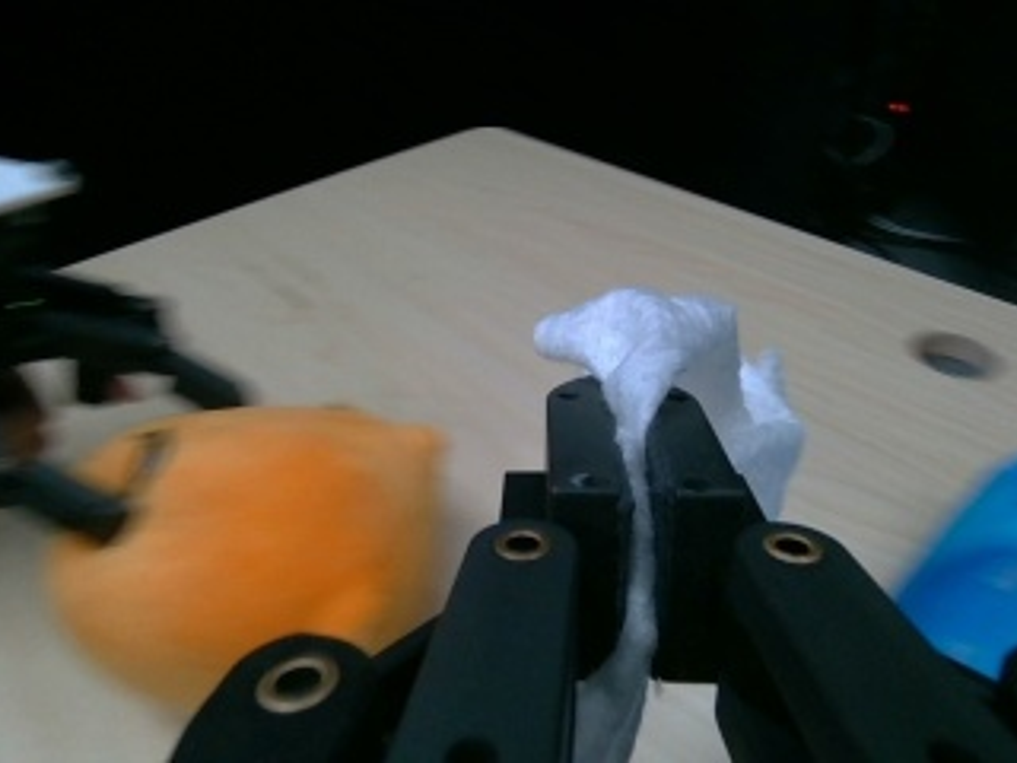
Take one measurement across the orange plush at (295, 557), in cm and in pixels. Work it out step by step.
Actual size ≈ 12.8 cm
Opposite edges: (52, 557), (433, 557)
Size in pixels = 433 - 52 = 381 px
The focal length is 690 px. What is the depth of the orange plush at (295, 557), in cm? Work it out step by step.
Depth = focal length × actual size / size in pixels = 690 × 12.8 / 381 = 23.2 cm
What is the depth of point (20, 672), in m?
0.28
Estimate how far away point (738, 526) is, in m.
0.07
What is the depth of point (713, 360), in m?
0.11
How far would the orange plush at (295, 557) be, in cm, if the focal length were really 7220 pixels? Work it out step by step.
Depth = focal length × actual size / size in pixels = 7220 × 12.8 / 381 = 242.6 cm
